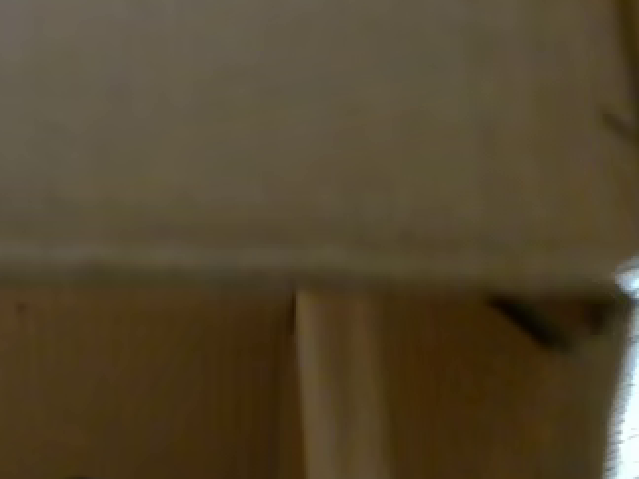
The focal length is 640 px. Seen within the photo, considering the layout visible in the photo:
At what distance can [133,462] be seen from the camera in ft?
0.472

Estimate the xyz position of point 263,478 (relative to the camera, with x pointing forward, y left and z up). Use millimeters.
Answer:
(148, 13, -56)

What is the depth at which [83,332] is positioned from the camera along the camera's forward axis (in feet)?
0.439

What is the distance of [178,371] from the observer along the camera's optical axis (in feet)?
0.455

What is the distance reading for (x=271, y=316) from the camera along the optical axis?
13.7cm

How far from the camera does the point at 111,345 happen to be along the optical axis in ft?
0.444

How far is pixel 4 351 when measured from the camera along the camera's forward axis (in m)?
0.134

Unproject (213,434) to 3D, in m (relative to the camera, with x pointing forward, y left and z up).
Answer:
(0.144, 0.024, -0.045)

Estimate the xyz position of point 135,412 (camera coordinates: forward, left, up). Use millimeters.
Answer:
(141, 41, -39)

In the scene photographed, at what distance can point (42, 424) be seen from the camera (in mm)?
140

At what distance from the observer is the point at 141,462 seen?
0.144m

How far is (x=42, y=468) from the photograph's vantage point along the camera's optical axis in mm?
142
